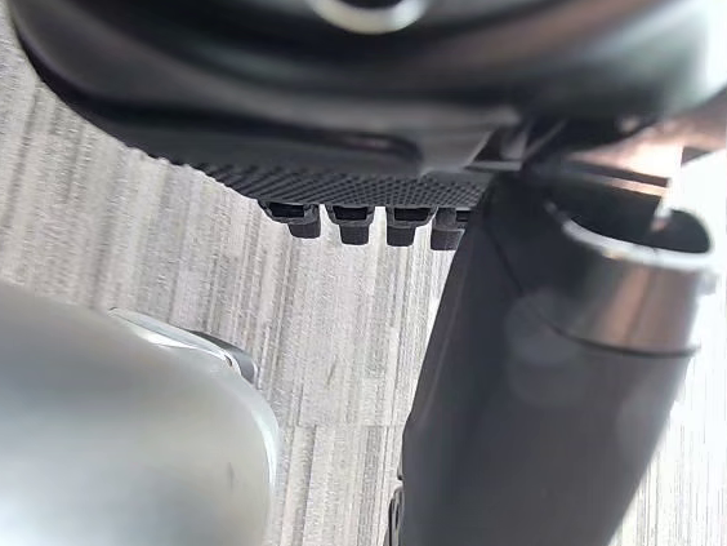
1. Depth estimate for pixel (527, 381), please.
roughly 4.6 centimetres
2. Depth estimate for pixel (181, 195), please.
roughly 58.5 centimetres
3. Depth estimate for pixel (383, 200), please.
roughly 8.2 centimetres
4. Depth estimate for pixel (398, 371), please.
roughly 72.0 centimetres
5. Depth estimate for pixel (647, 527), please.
roughly 104.4 centimetres
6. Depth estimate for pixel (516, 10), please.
roughly 3.5 centimetres
